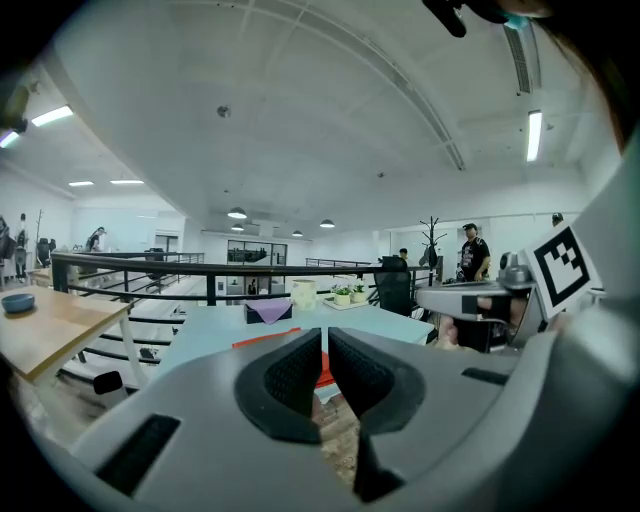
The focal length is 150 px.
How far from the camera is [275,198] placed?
5061 millimetres

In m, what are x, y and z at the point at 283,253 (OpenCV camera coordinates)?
(-1.748, 0.000, 6.719)

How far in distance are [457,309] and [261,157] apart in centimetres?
406.6

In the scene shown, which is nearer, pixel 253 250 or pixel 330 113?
pixel 330 113

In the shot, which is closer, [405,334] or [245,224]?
[405,334]

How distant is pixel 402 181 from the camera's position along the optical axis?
12.166 ft

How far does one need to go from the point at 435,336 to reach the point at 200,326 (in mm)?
1756

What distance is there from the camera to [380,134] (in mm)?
2360

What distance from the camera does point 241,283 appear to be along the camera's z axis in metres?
6.818

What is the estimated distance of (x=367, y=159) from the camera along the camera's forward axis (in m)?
3.138

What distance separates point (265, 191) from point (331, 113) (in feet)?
10.649

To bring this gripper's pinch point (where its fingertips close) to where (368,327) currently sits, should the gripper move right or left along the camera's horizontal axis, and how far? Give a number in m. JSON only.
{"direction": "right", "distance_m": 0.232}

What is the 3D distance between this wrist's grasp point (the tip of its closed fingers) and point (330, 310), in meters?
0.912

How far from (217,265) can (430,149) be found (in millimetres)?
4087

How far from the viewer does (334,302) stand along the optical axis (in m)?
1.078

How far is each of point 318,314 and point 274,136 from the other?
10.834 ft

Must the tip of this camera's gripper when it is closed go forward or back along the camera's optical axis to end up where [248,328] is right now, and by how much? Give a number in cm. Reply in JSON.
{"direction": "forward", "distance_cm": 51.0}

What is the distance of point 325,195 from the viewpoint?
4.957 meters

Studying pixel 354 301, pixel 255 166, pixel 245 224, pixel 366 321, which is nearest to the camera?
pixel 366 321

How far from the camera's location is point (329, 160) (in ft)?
10.762

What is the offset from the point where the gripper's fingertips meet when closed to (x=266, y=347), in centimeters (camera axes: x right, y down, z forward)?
(-3.9, -0.1, -3.6)

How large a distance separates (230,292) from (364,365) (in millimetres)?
8034

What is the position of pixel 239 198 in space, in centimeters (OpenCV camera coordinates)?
(-286.0, -191.0, 468.9)

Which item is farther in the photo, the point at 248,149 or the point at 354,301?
the point at 248,149

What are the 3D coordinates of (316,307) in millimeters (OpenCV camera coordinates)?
(-38, 372, 1002)

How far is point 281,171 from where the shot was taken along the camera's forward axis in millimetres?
3651

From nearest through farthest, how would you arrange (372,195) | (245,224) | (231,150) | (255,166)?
(231,150) < (255,166) < (372,195) < (245,224)
